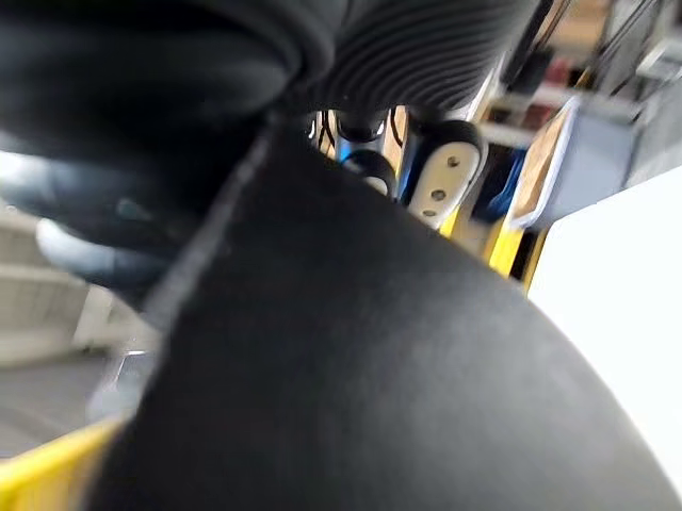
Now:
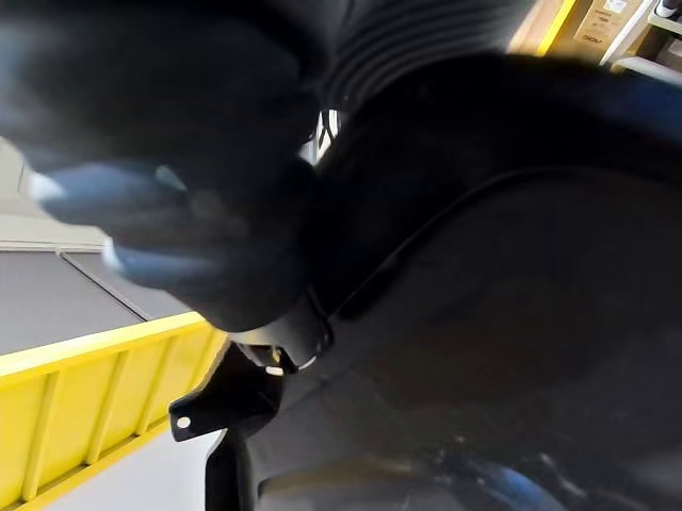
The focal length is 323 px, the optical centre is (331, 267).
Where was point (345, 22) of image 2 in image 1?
on the gripper
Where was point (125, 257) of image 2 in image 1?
moved
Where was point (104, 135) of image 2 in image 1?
on the gripper
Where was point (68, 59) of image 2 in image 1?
on the gripper
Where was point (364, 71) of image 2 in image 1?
on the gripper
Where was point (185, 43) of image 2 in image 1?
on the gripper
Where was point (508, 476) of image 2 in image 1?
out of view
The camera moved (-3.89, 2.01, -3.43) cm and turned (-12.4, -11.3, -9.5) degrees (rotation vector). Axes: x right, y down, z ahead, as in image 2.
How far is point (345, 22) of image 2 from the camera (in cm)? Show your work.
In image 1: it moves with the camera, so can't triangulate
Depth ≈ 6.5 cm
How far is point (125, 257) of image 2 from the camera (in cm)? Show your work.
In image 1: it moved, so can't triangulate
Depth ≈ 7.7 cm
